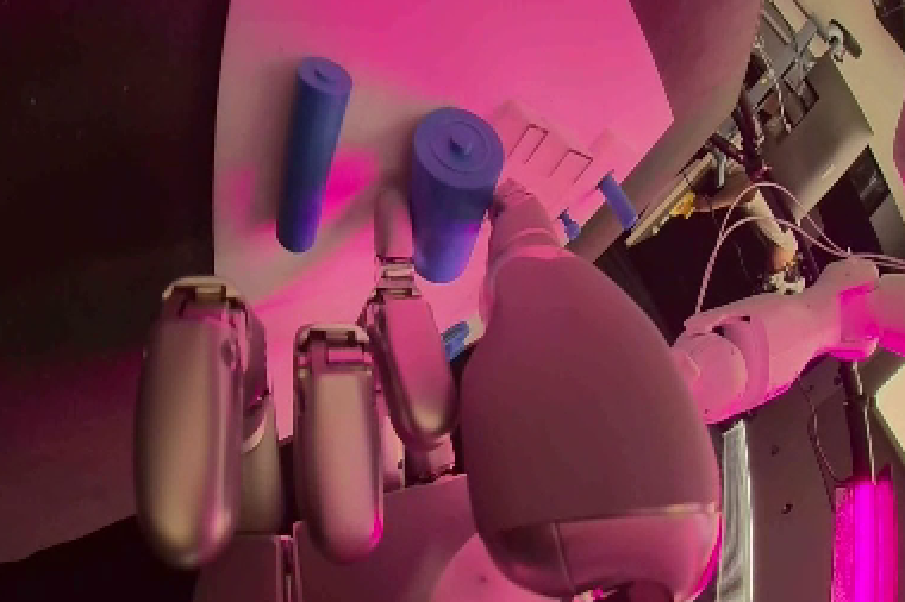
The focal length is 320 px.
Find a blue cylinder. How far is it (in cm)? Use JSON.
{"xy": [322, 91], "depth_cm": 6.3}
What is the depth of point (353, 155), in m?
0.102
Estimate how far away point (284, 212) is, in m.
0.085
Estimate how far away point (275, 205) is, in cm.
9.6
